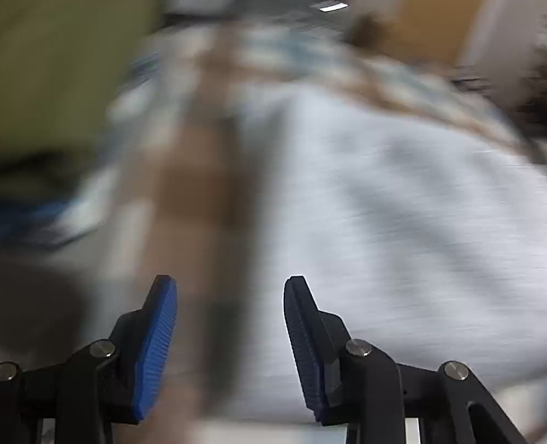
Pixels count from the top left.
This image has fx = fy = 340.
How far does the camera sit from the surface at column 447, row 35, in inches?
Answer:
75.9 inches
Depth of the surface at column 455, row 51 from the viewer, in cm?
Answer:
201.9 centimeters
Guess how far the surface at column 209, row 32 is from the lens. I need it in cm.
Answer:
49.6 centimeters
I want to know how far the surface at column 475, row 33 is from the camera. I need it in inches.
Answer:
74.2 inches
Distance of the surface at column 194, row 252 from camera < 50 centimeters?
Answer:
yep
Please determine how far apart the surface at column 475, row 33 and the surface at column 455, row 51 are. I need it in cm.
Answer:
23.9 centimeters
